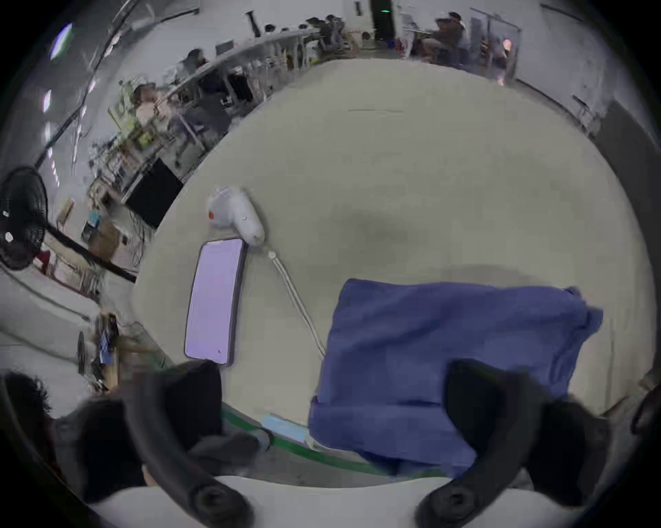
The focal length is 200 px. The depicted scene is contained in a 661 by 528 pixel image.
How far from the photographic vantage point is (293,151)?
0.32m

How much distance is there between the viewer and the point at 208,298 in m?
0.22

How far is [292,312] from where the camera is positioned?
0.20 meters

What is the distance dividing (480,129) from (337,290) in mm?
451

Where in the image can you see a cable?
(296, 303)

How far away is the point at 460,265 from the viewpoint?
184 mm

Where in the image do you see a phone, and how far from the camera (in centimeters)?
(214, 300), 22.1 centimeters

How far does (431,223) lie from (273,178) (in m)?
0.25

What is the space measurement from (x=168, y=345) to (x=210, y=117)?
203.8 cm

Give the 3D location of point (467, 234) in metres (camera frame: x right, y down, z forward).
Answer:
(0.162, -0.036, 0.195)

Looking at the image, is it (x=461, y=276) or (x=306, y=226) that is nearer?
(x=461, y=276)

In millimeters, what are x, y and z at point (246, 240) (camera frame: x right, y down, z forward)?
(-109, -31, 237)

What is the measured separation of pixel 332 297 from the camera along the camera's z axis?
20.2cm

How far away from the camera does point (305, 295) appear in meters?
0.21

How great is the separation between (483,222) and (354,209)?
170 mm

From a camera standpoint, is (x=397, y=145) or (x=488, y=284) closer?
(x=488, y=284)

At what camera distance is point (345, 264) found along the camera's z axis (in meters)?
0.21

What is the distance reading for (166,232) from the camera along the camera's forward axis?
31.6cm
